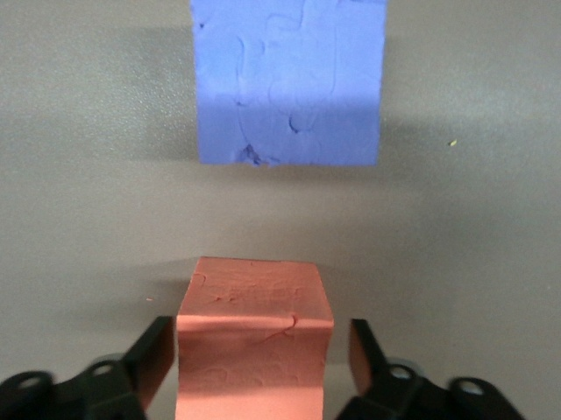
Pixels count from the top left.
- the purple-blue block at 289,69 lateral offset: Right: 0.012 metres.
